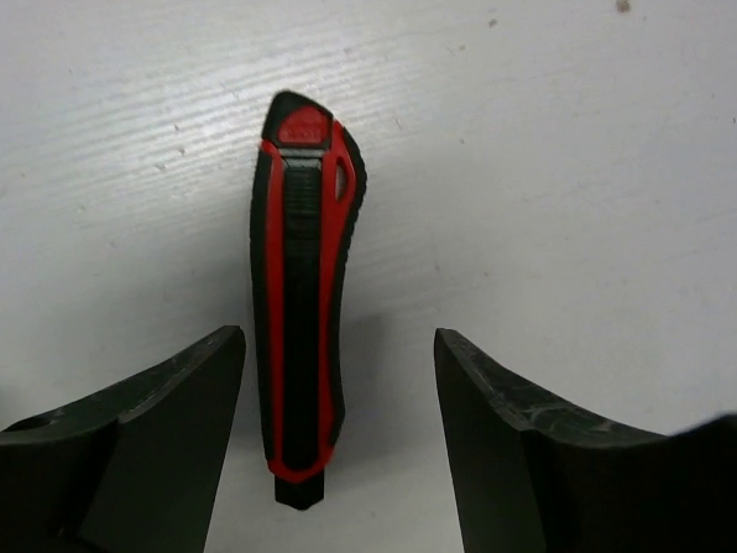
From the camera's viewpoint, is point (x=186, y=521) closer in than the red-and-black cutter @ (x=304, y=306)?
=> Yep
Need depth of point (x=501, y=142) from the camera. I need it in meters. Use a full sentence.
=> From where the picture was taken, point (x=501, y=142) is about 0.195 meters away.
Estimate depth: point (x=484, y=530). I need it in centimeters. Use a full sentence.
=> Point (x=484, y=530) has a depth from the camera of 9.4 centimeters.
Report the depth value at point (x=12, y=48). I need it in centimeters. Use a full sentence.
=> From the viewpoint of this photo, point (x=12, y=48) is 15.6 centimeters away.
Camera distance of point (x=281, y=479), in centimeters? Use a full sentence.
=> Seen from the camera, point (x=281, y=479) lies at a depth of 19.1 centimeters.
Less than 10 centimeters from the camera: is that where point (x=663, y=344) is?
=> Nope
